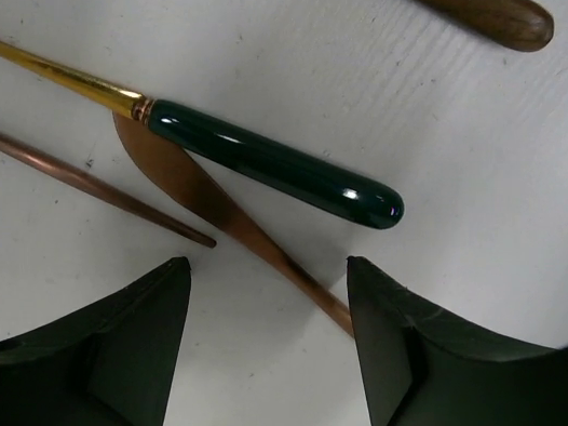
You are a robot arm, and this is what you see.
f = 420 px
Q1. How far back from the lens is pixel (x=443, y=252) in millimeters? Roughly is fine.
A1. 155 millimeters

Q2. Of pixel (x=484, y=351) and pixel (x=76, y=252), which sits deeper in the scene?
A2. pixel (x=76, y=252)

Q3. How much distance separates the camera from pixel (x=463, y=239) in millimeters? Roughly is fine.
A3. 153 millimeters

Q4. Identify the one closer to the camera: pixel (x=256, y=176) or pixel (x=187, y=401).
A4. pixel (x=256, y=176)

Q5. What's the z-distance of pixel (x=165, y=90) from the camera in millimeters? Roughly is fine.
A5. 121 millimeters

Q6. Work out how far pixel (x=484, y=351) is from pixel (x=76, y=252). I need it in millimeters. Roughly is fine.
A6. 130 millimeters

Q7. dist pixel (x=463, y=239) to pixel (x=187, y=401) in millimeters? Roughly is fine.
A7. 134 millimeters

